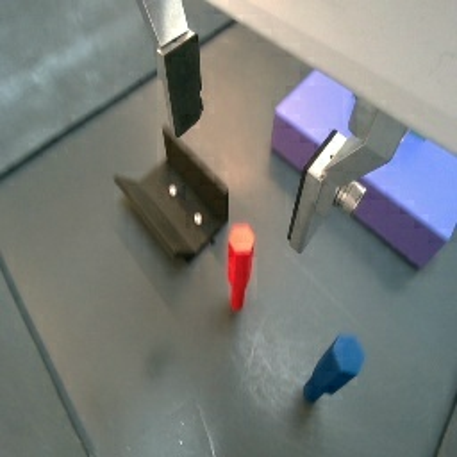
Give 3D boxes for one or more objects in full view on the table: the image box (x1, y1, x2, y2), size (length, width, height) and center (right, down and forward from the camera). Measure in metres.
1. red hexagonal peg: [228, 223, 255, 311]; [0.023, 0.021, 0.101]; [0.011, 0.036, 0.278] m
2. black metal bracket: [114, 129, 228, 261]; [0.120, 0.087, 0.046]; [-0.072, -0.028, 0.353] m

